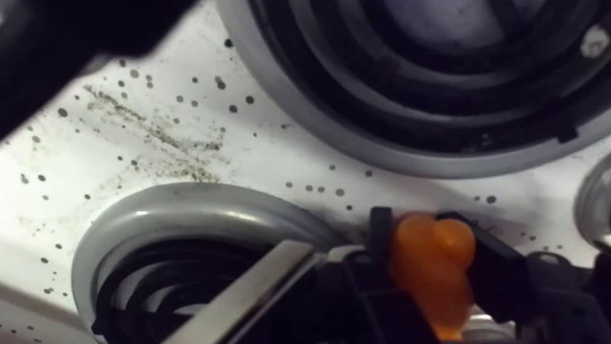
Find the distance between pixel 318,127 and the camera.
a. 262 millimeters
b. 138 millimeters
b
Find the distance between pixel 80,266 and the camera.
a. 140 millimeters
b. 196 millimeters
b
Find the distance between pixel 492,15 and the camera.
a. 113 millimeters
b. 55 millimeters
a
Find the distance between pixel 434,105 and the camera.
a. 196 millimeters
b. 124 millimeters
b
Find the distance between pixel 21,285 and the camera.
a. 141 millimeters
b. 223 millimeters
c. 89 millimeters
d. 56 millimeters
b
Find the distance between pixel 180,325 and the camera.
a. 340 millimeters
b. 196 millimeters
b
